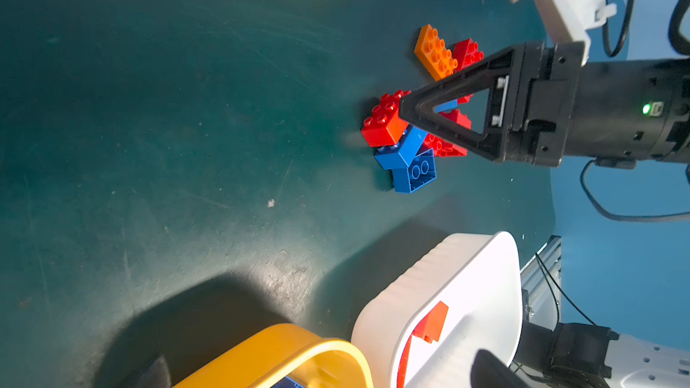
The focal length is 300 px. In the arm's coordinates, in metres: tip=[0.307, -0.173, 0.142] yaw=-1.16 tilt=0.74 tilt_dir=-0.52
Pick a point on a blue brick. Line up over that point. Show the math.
Blue brick: at (411, 178)
Spot straight below the gripper: (197, 262)
Gap right in the image: about 0.202 m
Gap up in the image: about 0.050 m
Image right, in the arm's axes = (cos(yaw), sin(yaw)) = (cos(-1.16), sin(-1.16)) = (0.399, -0.917)
Image up, in the arm's axes = (-sin(yaw), cos(yaw)) = (0.917, 0.399)
Move = gap right * image right + gap up * image up = 0.202 * (0.399, -0.917) + 0.050 * (0.917, 0.399) = (0.126, -0.165) m
Goal = tip + move = (0.307, -0.173) + (0.126, -0.165) = (0.433, -0.338) m
Length of the move = sqrt(0.126^2 + (-0.165)^2) = 0.208 m
Lined up before moving (within 0.02 m)? 0.208 >= 0.02, so no
